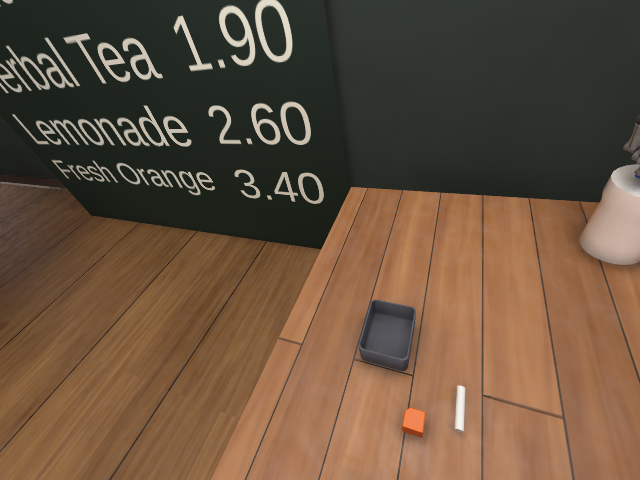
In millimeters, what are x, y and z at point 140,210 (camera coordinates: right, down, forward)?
(-1379, -227, 2308)

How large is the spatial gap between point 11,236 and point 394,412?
3.605 meters

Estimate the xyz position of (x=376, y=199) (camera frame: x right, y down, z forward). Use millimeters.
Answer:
(156, -112, 831)

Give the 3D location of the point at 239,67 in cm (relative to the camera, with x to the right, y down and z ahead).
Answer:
(-32.6, -69.9, 121.8)

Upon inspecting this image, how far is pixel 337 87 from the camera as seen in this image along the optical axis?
117.2 cm

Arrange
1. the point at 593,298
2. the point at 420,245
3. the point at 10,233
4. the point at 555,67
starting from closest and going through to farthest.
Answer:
the point at 593,298
the point at 420,245
the point at 555,67
the point at 10,233

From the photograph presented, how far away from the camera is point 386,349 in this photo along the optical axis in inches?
20.56

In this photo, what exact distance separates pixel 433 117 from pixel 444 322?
2.844 ft

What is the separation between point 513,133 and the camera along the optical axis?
3.511 ft

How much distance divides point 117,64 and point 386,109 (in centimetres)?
128.2

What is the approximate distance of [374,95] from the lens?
3.756ft

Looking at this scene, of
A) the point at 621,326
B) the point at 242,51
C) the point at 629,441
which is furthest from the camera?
the point at 242,51

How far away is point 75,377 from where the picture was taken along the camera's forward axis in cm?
151.9

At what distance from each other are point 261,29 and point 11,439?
6.714 ft

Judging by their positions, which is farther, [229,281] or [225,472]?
[229,281]

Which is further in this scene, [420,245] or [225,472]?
[420,245]

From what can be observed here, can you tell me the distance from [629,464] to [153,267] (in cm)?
223.3

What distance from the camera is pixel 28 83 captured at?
1.734 meters

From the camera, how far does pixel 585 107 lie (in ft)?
3.108

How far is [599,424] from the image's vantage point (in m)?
0.402

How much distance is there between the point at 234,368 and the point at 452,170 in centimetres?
130.9

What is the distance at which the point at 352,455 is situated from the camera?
0.425m

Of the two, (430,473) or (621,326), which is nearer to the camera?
(430,473)
